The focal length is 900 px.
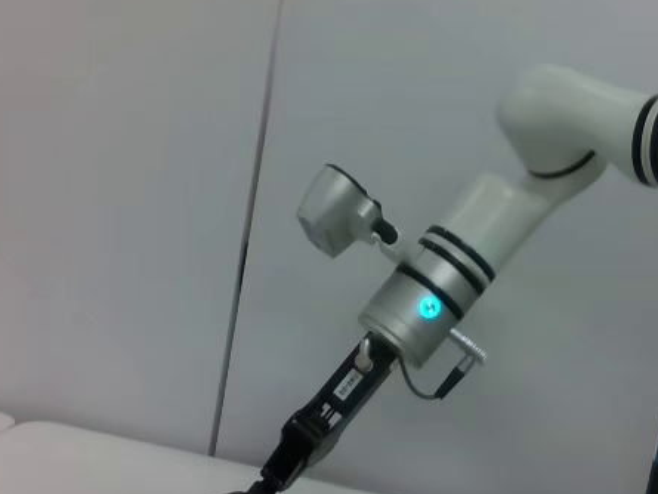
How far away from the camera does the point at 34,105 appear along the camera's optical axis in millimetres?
856

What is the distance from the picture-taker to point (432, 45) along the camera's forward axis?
794 mm

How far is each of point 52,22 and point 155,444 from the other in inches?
16.02

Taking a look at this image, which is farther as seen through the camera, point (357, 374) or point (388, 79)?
point (388, 79)

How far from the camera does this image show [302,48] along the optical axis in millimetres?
811

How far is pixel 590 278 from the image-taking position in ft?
2.598

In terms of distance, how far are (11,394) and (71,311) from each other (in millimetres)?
106

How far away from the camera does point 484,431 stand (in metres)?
0.816

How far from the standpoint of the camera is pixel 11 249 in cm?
87.3

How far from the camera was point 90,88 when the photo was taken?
0.846 meters

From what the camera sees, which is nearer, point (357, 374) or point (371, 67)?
point (357, 374)

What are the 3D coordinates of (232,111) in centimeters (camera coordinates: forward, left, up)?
(82.6, 8.7, 12.3)

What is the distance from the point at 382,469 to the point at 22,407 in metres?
0.357

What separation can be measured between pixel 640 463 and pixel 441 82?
380 mm

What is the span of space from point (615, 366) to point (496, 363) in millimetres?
103

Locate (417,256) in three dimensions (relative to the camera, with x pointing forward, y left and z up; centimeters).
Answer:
(59.9, -5.9, -0.6)

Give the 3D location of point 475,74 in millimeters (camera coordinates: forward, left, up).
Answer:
(791, -127, 149)

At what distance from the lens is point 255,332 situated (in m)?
0.842

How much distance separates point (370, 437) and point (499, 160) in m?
0.278

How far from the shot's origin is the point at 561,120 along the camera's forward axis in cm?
58.3
